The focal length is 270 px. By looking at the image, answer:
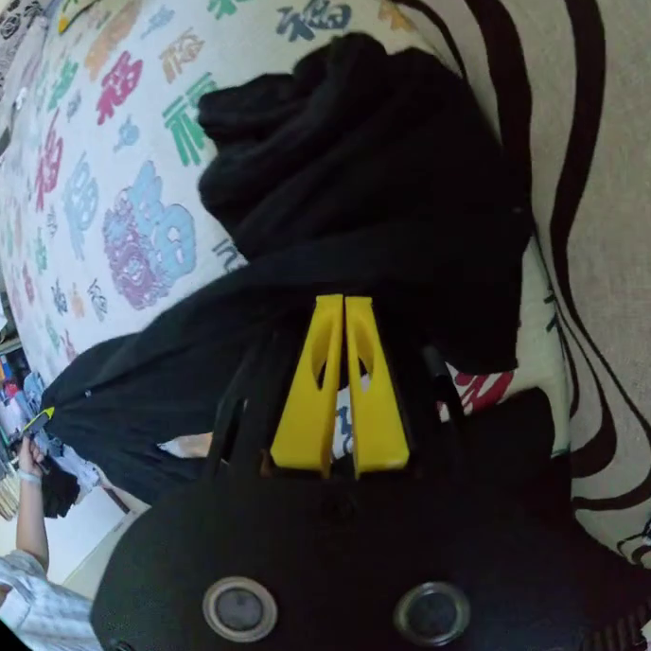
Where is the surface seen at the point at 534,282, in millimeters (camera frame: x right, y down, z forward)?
(183, -34, 186)

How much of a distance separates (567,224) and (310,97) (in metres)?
0.183

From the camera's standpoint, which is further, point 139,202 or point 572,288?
point 139,202

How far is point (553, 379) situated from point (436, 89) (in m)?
0.284

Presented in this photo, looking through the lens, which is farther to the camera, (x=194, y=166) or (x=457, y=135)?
(x=194, y=166)

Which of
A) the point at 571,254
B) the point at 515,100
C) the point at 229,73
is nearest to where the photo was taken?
the point at 515,100

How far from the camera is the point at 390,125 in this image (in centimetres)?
13.0

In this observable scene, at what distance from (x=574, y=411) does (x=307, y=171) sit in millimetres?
311

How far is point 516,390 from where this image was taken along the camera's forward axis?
226 mm

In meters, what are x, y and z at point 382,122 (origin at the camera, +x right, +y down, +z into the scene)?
(0.033, -0.122, 0.129)

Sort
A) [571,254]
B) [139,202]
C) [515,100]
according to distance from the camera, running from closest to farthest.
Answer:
[515,100]
[571,254]
[139,202]

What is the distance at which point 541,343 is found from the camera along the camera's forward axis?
0.202 metres

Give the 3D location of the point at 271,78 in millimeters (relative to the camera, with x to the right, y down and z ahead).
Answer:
(-47, -187, 146)

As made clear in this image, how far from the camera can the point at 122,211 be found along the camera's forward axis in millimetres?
275

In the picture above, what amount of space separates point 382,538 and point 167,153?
1.191 ft

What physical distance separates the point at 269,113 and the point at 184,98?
0.587 feet

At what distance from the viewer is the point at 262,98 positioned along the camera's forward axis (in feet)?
0.483

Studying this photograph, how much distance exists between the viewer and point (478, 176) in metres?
0.139

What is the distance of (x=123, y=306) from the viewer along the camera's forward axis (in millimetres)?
319

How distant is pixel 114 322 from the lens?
335 millimetres

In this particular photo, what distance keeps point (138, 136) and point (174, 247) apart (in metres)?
0.167

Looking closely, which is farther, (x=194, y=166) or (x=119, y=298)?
(x=119, y=298)

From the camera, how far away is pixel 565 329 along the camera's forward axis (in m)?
0.163
